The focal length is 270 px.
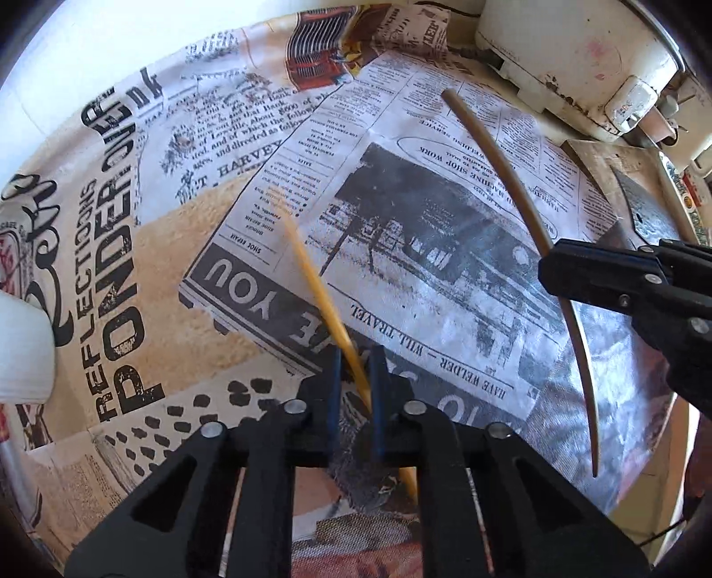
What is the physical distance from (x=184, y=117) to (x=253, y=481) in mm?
264

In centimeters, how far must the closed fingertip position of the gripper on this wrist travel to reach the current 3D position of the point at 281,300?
4.7

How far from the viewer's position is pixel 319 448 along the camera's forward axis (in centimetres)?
6.5

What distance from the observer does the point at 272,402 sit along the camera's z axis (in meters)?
0.12

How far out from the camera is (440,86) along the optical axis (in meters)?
0.20

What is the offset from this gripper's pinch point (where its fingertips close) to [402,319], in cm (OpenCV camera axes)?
(2.3, -1.8, 0.4)

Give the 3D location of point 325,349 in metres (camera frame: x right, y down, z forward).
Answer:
(-0.015, 0.030, 0.128)

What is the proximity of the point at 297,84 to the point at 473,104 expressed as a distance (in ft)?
0.53

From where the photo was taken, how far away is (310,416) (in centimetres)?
7.6

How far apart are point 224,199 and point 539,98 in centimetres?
32.1

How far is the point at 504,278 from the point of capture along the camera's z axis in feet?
0.48

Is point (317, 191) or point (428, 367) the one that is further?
point (317, 191)

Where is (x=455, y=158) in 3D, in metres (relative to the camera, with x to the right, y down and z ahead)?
(0.070, -0.090, 0.170)

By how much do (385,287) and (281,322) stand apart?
0.06 meters

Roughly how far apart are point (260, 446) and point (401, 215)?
133 millimetres

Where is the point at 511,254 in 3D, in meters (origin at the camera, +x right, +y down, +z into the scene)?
(0.098, -0.020, 0.152)

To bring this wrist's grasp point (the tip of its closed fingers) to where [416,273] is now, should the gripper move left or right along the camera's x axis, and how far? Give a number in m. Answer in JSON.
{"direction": "right", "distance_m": 0.032}

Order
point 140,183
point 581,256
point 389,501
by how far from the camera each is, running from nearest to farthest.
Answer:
point 581,256, point 389,501, point 140,183

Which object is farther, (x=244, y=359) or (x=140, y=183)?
(x=140, y=183)

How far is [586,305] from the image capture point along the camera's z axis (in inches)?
5.81

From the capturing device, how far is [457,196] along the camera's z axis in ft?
0.52

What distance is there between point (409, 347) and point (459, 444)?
7.1 cm

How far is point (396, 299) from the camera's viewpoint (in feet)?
0.45

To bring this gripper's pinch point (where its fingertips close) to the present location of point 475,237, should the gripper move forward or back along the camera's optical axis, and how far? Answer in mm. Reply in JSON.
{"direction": "forward", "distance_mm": 22}

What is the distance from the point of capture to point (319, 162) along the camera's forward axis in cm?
16.1

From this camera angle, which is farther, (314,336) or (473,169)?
(473,169)

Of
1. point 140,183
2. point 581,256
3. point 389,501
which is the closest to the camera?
point 581,256
